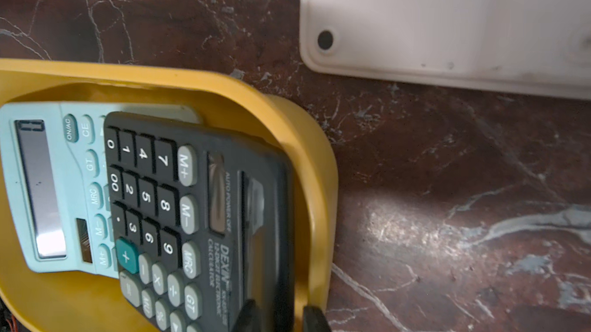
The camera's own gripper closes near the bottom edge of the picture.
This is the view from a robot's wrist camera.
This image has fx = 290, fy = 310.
Aiming the end effector at the topmost light blue calculator @ (49,134) requires, in the camera image, a move up.
For the jaws to point directly at the black calculator @ (201,183), the camera frame direction is up.
The left-right offset of the topmost light blue calculator @ (49,134) with respect to the end effector is 15.4 centimetres left.
In the photo, the black calculator @ (201,183) is found to the left of the gripper.
Ignoring sideways offset, the topmost light blue calculator @ (49,134) is ahead of the fingertips along the tool axis by 11.6 centimetres.
